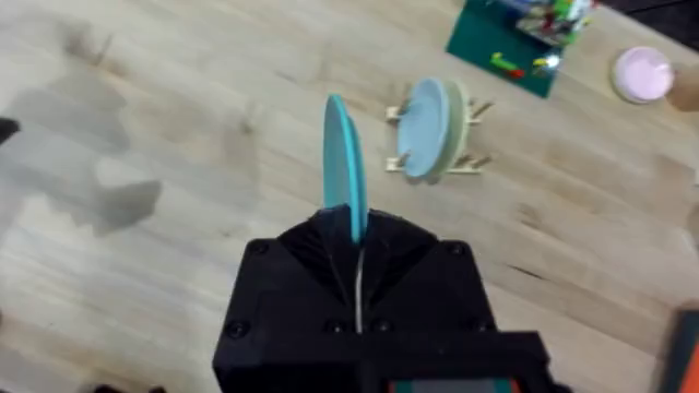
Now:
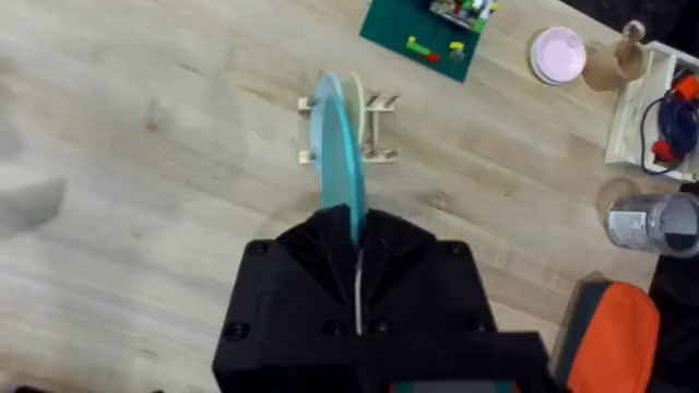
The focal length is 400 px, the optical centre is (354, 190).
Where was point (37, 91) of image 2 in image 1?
[145, 93]
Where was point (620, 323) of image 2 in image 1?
out of view
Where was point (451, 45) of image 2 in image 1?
[535, 62]
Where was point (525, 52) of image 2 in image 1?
[607, 72]
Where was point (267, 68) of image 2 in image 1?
[357, 79]
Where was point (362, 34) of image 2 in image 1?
[447, 50]
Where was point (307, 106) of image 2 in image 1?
[396, 115]
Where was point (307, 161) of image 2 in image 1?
[395, 168]
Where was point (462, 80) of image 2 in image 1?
[546, 96]
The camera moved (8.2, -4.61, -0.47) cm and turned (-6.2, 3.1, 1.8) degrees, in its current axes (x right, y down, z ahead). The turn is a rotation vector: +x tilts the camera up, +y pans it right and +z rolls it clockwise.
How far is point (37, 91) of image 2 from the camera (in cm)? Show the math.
Same point in image 1: (145, 93)
Lens distortion: small
Corrected for the turn = (145, 93) rotated by (6.2, -3.1, -1.8) degrees = (105, 49)
Disparity in x = 105 − 37 = 68 px
Pixels from centre = 105 − 354 = -249 px
Depth = (focal length × move right − pixels from centre × move ahead) ÷ disparity = (400 × 8.2 − (-249) × (-0.47)) ÷ 68 = (3280 − 117.03) ÷ 68 = 3162.97 ÷ 68 = 46.5 cm
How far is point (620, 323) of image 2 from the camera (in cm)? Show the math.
Same point in image 1: out of view, so can't triangulate
Depth by eye ≈ 53.5 cm
